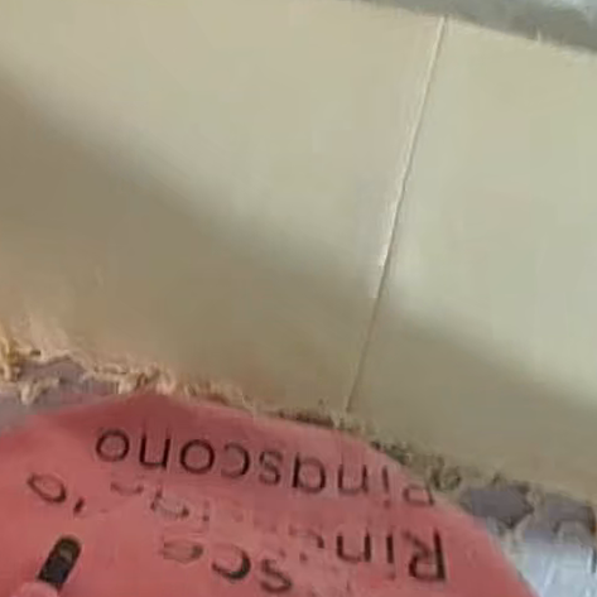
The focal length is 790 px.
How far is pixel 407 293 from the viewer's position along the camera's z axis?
0.48 meters

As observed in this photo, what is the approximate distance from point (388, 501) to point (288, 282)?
0.16 m

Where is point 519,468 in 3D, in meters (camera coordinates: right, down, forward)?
(0.125, 0.095, 0.500)

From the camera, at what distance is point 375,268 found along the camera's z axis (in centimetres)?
47.4

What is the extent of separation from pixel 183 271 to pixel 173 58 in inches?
5.18

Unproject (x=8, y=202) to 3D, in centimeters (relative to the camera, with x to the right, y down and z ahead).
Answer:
(-17.4, -5.8, 45.4)

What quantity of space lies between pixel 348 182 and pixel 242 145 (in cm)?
6.8

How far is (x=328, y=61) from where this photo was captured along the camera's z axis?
476 millimetres

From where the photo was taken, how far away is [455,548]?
12.85 inches

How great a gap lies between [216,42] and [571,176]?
22.7cm

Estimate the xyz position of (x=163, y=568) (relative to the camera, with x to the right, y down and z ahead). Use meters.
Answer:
(-0.041, 0.079, 0.246)

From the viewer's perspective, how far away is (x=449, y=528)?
0.34 meters

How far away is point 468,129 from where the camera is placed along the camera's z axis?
48.1 cm

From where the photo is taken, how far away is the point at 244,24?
1.560 feet

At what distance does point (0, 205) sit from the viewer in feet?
1.49

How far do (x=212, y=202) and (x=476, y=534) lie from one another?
0.775 ft

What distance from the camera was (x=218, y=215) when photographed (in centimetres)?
47.5
